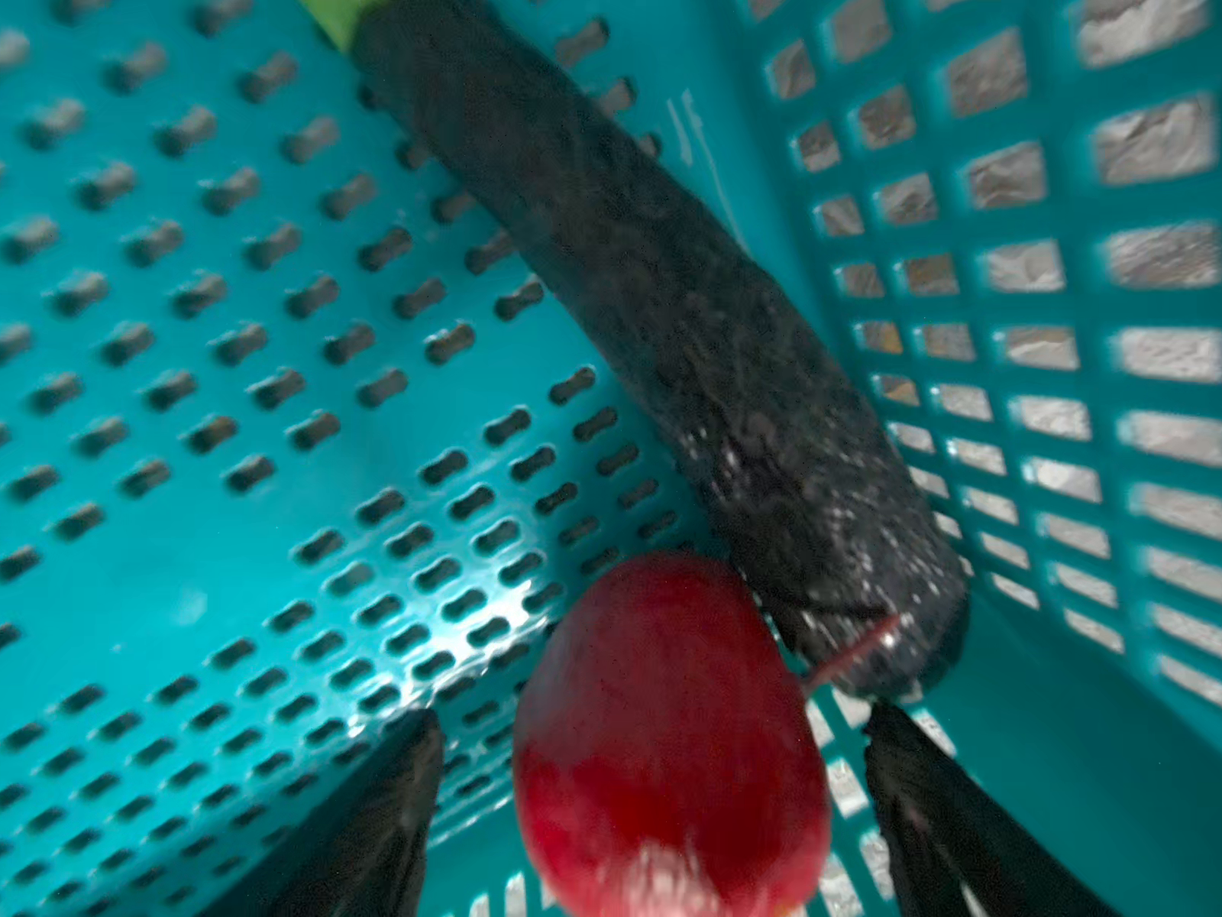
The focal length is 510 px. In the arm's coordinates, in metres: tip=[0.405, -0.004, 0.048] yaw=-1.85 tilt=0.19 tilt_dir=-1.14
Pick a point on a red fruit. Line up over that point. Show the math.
Red fruit: pixel (665, 793)
Going straight down, the gripper lands at: (652, 736)
Gap right in the picture ~ -0.001 m
Gap up in the picture ~ 0.011 m (as if seen from straight overhead; perspective puts the point's pixel below the landing spot)
Picture right, in the arm's axes = (cos(yaw), sin(yaw)) = (cos(-1.85), sin(-1.85)) = (-0.276, -0.961)
Picture up, in the arm's axes = (-sin(yaw), cos(yaw)) = (0.961, -0.276)
Move = gap right * picture right + gap up * picture up = -0.001 * (-0.276, -0.961) + 0.011 * (0.961, -0.276) = (0.011, -0.002) m
New position = tip + move = (0.405, -0.004) + (0.011, -0.002) = (0.416, -0.006) m
Distance to move = sqrt(0.011**2 + (-0.002)**2) = 0.011 m
Lined up before the move (within 0.02 m)? 0.011 < 0.02, so yes
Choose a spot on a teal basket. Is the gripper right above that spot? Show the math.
Teal basket: pixel (189, 317)
Going straight down, the gripper lands at: (652, 736)
Gap right in the picture ~ -0.076 m
Gap up in the picture ~ 0.069 m
Picture right, in the arm's axes = (cos(yaw), sin(yaw)) = (cos(-1.85), sin(-1.85)) = (-0.276, -0.961)
Picture up, in the arm's axes = (-sin(yaw), cos(yaw)) = (0.961, -0.276)
Move = gap right * picture right + gap up * picture up = -0.076 * (-0.276, -0.961) + 0.069 * (0.961, -0.276) = (0.087, 0.054) m
New position = tip + move = (0.405, -0.004) + (0.087, 0.054) = (0.492, 0.050) m
Distance to move = sqrt(0.087**2 + 0.054**2) = 0.102 m
Lined up (within 0.02 m)? 0.102 >= 0.02, so no
